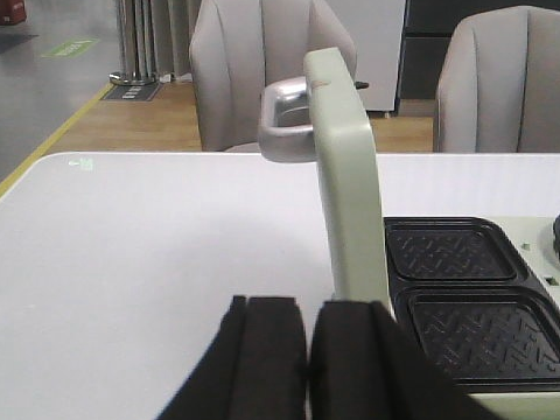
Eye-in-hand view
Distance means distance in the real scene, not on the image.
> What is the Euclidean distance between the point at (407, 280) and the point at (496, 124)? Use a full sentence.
The vector from the point at (407, 280) to the point at (496, 124) has a length of 99.6 centimetres.
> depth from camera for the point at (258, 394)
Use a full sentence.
The picture puts the point at (258, 394) at a depth of 8.3 centimetres.
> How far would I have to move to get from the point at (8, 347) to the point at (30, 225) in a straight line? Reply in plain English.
Straight-line distance, the point at (8, 347) to the point at (30, 225): 22.5 centimetres.
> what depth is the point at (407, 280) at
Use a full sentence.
From the viewpoint of this photo, the point at (407, 280) is 50.7 centimetres away.
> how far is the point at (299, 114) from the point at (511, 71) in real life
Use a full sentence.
The straight-line distance between the point at (511, 71) and the point at (299, 114) is 107.9 centimetres.
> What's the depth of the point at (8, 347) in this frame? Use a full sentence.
From the look of it, the point at (8, 347) is 51.9 centimetres from the camera.
